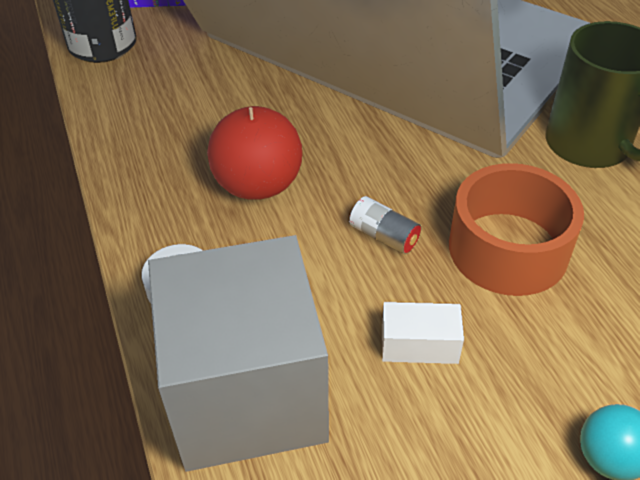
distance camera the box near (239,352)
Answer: 16.0 in
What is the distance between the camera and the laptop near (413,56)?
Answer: 22.9 in
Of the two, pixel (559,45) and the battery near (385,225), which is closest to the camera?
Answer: the battery near (385,225)
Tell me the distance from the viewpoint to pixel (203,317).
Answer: 16.6 in
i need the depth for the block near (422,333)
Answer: 19.7 in
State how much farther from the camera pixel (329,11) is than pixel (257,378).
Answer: 7.3 in
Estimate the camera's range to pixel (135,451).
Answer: 48.8 in
